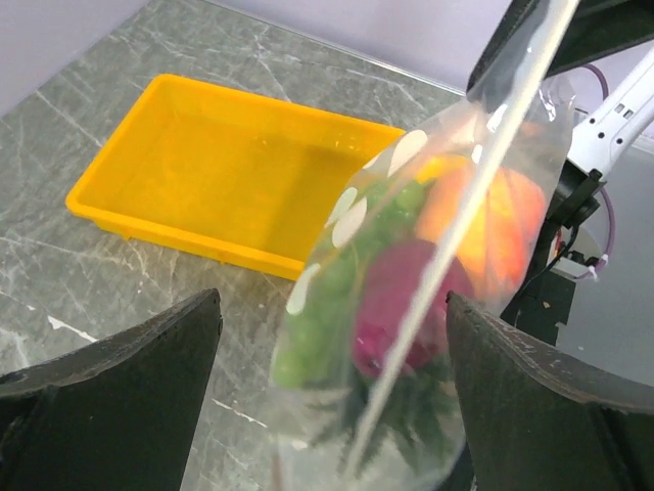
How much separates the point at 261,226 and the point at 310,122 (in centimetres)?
16.5

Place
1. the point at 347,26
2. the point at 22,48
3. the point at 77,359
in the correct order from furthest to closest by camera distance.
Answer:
the point at 347,26 → the point at 22,48 → the point at 77,359

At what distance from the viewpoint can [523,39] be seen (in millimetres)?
136

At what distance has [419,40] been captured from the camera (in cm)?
76.1

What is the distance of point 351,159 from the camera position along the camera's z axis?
2.122 ft

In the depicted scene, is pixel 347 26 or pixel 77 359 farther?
pixel 347 26

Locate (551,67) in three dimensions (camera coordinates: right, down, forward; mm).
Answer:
(82, -65, 156)

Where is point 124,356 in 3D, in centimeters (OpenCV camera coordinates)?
(-4.1, 2.3, 9.1)

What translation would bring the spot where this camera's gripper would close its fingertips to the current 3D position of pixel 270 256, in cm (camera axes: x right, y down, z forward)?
(-6.4, -0.6, 34.4)

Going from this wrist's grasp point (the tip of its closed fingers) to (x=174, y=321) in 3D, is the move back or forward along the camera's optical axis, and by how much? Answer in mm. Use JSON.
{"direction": "back", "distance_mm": 35}

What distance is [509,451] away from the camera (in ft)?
0.291

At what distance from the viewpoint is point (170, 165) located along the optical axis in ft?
2.060

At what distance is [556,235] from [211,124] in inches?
19.97

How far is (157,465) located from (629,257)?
0.669 m

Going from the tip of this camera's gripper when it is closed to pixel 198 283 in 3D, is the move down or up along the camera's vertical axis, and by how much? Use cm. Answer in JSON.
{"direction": "down", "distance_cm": 2.8}

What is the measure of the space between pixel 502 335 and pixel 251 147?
23.38 inches

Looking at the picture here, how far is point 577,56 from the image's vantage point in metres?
0.158

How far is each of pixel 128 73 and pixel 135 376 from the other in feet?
2.471

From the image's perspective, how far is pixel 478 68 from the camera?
0.499ft

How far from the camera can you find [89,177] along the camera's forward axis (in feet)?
1.755

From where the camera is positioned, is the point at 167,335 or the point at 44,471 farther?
the point at 167,335

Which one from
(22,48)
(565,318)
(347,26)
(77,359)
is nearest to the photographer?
(77,359)

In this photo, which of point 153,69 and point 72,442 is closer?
point 72,442

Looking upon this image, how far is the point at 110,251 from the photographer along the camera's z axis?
1.829 feet

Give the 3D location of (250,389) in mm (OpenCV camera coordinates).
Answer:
(-82, 155, 480)

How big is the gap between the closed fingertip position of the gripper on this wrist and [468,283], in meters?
0.046

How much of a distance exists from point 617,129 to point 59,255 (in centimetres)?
64.7
